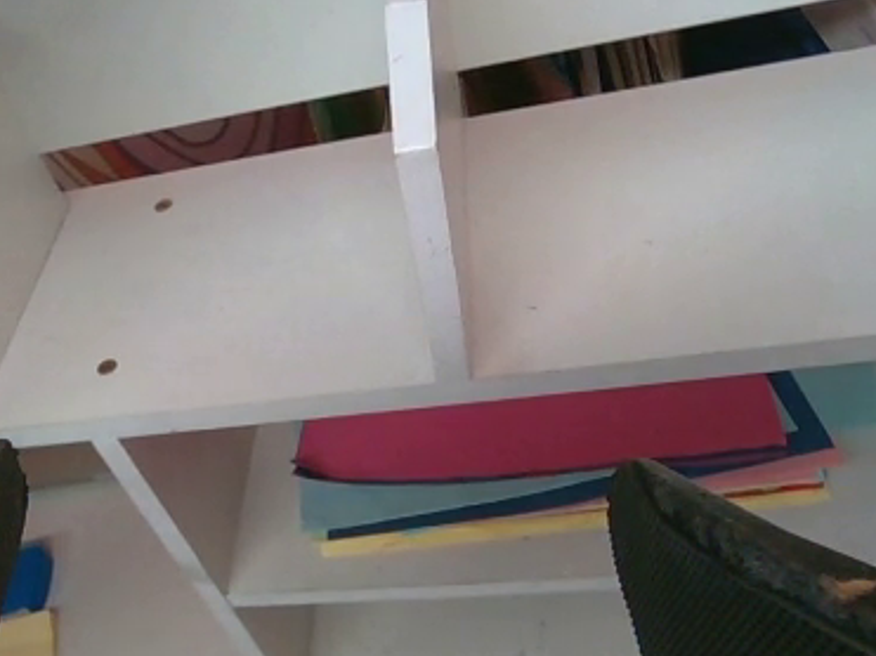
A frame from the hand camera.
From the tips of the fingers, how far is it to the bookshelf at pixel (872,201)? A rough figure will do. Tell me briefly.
It measures 243 millimeters.
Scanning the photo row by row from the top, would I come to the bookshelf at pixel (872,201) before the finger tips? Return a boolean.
True.
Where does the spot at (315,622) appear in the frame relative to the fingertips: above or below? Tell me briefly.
In the frame, the spot at (315,622) is below the fingertips.
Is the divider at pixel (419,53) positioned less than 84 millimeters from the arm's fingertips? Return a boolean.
false
